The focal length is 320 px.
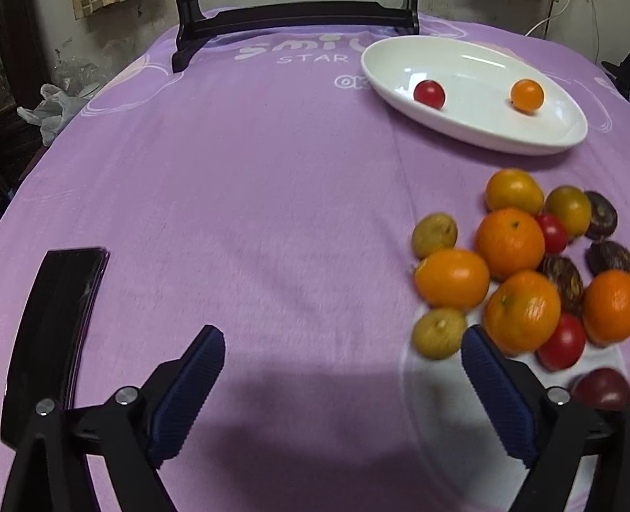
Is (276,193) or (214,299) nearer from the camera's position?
(214,299)

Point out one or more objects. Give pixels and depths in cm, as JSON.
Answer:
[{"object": "plate", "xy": [556, 129], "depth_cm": 25.2}, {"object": "purple tablecloth", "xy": [241, 171], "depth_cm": 23.5}]

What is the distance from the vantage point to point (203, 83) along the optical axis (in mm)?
333

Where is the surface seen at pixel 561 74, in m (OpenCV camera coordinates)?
(0.385, -0.286, 0.337)

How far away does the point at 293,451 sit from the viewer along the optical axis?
0.130 m

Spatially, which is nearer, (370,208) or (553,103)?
(370,208)

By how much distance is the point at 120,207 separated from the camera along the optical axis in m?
0.223

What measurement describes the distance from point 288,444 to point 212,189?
0.176m

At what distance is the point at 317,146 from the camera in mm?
249

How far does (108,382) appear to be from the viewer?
0.491ft

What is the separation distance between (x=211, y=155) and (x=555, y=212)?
0.270 metres

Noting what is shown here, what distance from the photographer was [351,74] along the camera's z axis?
32.0 cm

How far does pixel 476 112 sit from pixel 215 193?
260 mm

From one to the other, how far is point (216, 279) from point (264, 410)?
81 mm

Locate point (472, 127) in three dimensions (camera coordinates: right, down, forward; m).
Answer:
(0.116, -0.096, 0.205)

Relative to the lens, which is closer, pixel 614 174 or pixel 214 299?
pixel 214 299

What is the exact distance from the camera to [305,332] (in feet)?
0.539

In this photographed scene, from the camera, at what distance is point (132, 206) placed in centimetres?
22.2
